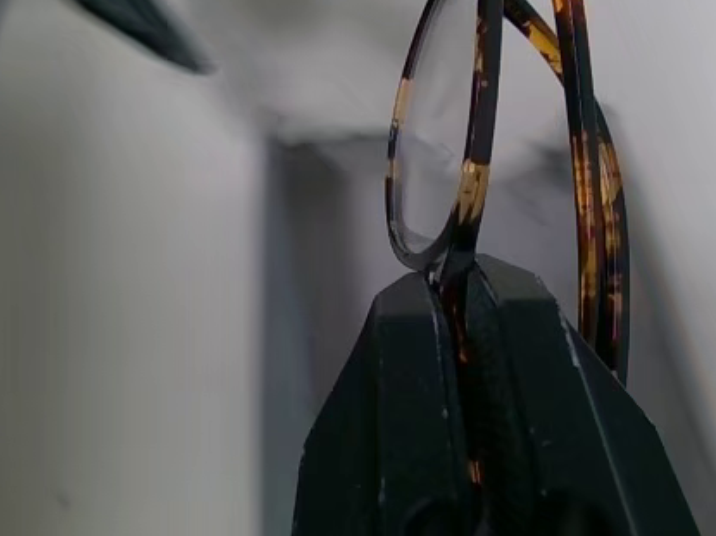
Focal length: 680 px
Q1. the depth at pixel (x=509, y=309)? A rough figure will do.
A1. approximately 3 inches

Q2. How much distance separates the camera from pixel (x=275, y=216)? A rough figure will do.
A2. approximately 9 inches

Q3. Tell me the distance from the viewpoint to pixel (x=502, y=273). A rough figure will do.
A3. approximately 3 inches

